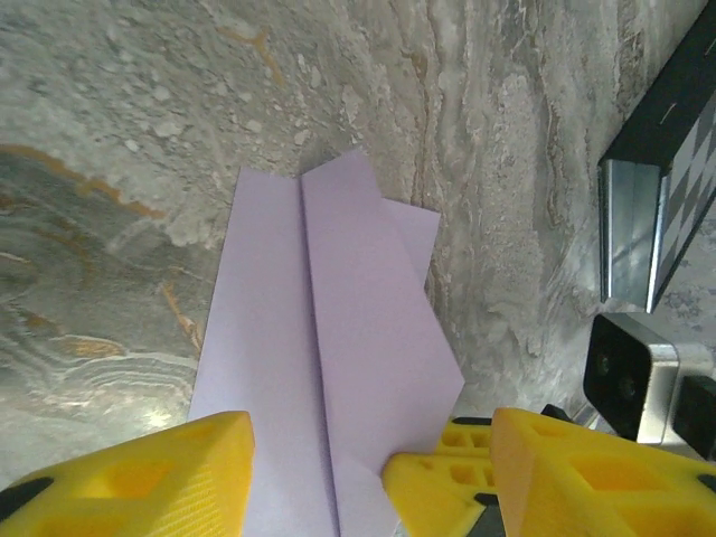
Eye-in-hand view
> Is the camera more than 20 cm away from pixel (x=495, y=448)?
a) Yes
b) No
b
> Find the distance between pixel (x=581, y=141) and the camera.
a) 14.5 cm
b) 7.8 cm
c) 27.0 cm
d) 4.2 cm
c
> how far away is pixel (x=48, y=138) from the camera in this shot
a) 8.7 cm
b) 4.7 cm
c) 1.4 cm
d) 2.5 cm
a
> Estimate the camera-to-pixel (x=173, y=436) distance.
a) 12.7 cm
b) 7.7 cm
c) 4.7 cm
b
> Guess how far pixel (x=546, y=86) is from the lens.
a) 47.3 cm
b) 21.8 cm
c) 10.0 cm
b
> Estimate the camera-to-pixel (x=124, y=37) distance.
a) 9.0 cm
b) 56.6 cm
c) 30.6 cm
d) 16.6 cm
a
